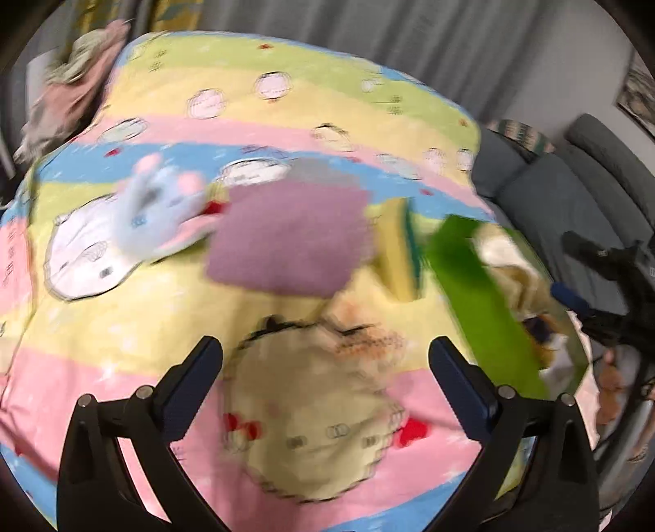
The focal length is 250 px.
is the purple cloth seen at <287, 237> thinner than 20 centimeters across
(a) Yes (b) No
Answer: a
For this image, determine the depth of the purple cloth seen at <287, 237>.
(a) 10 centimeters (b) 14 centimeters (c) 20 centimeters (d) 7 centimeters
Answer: c
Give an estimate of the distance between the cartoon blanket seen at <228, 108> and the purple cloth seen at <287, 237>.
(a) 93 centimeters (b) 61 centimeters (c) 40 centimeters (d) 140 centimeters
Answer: c
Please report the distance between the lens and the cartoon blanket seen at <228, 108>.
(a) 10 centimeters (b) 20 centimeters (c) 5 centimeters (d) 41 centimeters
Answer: d
